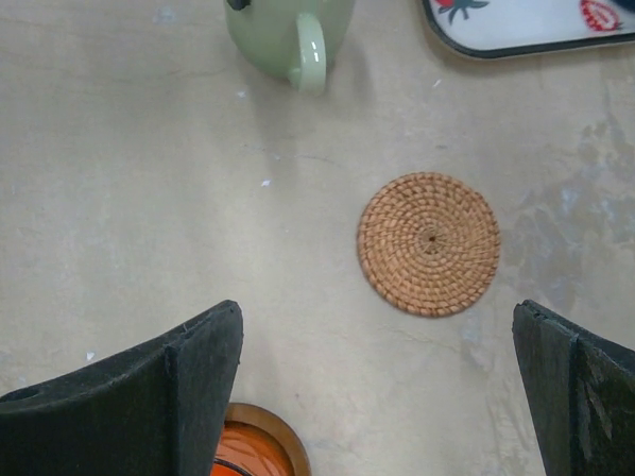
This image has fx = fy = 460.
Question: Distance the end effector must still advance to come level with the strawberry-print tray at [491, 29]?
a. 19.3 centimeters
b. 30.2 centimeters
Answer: b. 30.2 centimeters

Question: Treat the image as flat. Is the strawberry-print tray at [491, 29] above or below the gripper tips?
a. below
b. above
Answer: b. above

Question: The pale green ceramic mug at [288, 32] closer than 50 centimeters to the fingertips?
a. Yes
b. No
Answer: a. Yes

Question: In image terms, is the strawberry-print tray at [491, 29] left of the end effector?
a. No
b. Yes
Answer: a. No

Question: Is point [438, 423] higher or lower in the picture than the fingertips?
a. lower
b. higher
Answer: a. lower

